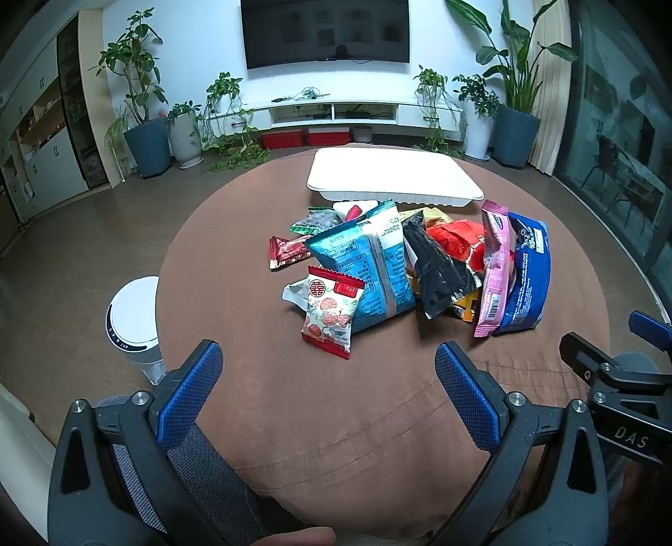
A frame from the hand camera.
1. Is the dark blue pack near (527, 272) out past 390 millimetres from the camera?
No
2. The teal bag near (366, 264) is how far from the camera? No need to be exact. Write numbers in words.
One hundred ninety-eight millimetres
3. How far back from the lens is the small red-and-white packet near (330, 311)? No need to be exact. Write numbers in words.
One hundred ninety-two millimetres
